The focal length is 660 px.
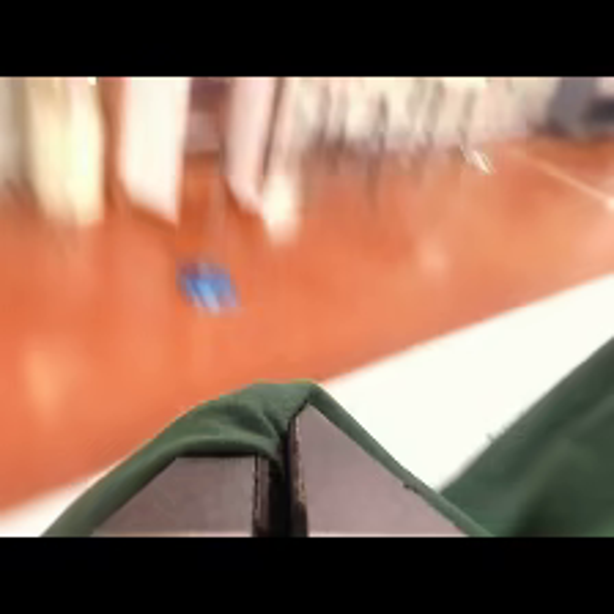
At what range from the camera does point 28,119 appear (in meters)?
2.041

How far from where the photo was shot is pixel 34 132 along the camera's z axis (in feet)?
6.781
